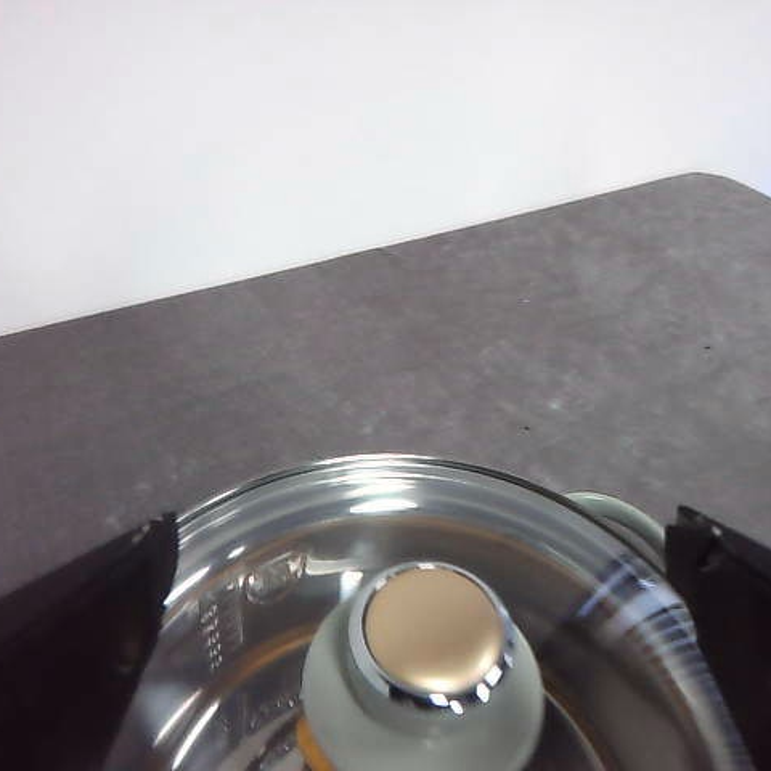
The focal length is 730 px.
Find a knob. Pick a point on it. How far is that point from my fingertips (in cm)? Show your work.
Where the fingertips would meet: pixel (426, 533), depth ≈ 13.3 cm
Knob: pixel (439, 644), depth ≈ 19.7 cm
Ahead = object depth − fingertip depth = 19.7 − 13.3 = 6.4 cm
Right of the fingertips ≈ 0.3 cm
Down from the fingertips ≈ 4.3 cm
Distance = √(ahead² + right² + down²) = √(6.4² + 0.3² + 4.3²) = 7.7 cm
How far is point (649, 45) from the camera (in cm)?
81.6
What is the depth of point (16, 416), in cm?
51.9
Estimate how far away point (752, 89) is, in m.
0.98
